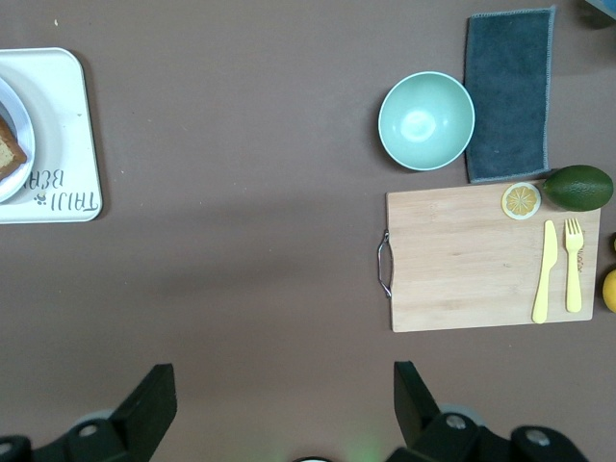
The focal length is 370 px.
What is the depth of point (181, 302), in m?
0.638
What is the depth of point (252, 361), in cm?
65.5
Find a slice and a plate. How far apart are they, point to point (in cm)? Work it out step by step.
Slice: at (521, 201), depth ≈ 57.1 cm
Plate: at (22, 122), depth ≈ 58.3 cm
Difference in the image plane ≈ 79.0 cm
Depth difference = 58.3 - 57.1 = 1.2 cm
Distance = √(difference in the image plane² + depth difference²) = √(79.0² + 1.2²) = 79.0 cm
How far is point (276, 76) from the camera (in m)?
0.557
